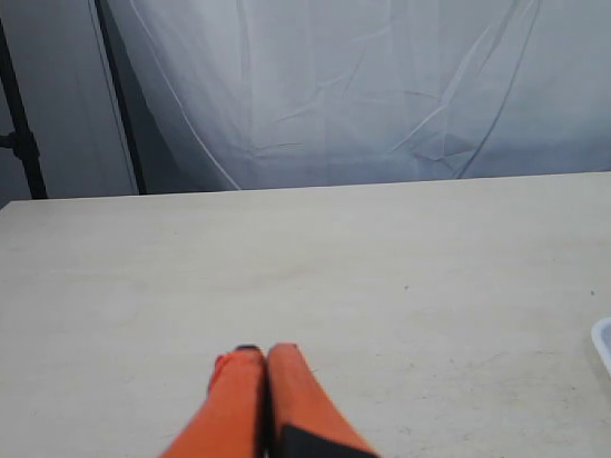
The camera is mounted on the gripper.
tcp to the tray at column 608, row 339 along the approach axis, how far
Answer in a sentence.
The forward distance from the fingertips along the approach axis to the tray at column 608, row 339 is 257 millimeters.
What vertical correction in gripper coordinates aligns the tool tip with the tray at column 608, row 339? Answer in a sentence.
The TCP, moving up or down in gripper coordinates to center on the tray at column 608, row 339, needs to go 139 millimeters down.
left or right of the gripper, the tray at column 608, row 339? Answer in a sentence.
The side of the gripper that the tray at column 608, row 339 is on is the right.
